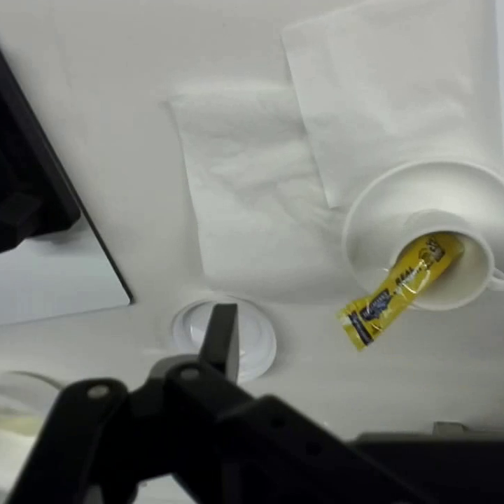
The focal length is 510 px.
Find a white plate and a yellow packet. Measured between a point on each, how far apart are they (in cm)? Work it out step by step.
White plate: at (460, 185), depth ≈ 33.9 cm
Yellow packet: at (390, 298), depth ≈ 32.0 cm
Difference in the image plane ≈ 8.8 cm
Depth difference = 33.9 − 32.0 = 1.9 cm
Total distance = √(difference in the image plane² + depth difference²) = √(8.8² + 1.9²) = 9.0 cm
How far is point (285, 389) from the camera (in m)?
0.486
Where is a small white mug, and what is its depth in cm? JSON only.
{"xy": [464, 283], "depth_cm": 33.3}
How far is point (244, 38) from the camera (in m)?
0.306
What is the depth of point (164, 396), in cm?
11.2
